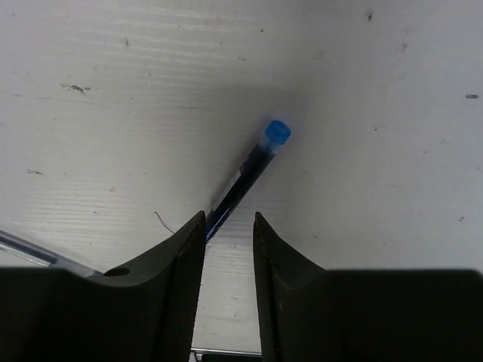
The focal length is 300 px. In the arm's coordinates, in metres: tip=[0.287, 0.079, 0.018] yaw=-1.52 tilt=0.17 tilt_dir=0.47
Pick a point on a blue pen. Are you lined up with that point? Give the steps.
Blue pen: pixel (277, 132)
Going straight down, the gripper lands at: (230, 209)
Gap right in the image ~ 0.020 m
Gap up in the image ~ 0.049 m
Image right, in the arm's axes = (cos(yaw), sin(yaw)) = (cos(-1.52), sin(-1.52)) = (0.051, -0.999)
Image up, in the arm's axes = (-sin(yaw), cos(yaw)) = (0.999, 0.051)
Move = gap right * image right + gap up * image up = 0.020 * (0.051, -0.999) + 0.049 * (0.999, 0.051) = (0.050, -0.017) m
Goal = tip + move = (0.287, 0.079) + (0.050, -0.017) = (0.337, 0.062) m
Length of the move = sqrt(0.050**2 + (-0.017)**2) = 0.053 m
Lined up (within 0.02 m)? 0.053 >= 0.02, so no
